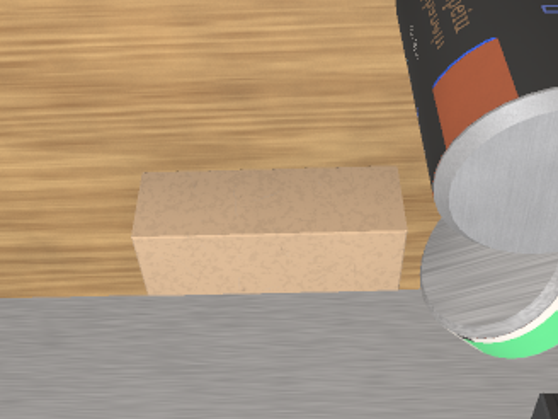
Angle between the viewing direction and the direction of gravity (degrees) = 50
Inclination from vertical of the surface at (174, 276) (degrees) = 90
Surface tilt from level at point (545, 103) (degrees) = 45
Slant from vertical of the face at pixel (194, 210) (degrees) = 0
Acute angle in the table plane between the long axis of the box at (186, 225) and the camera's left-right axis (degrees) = 2
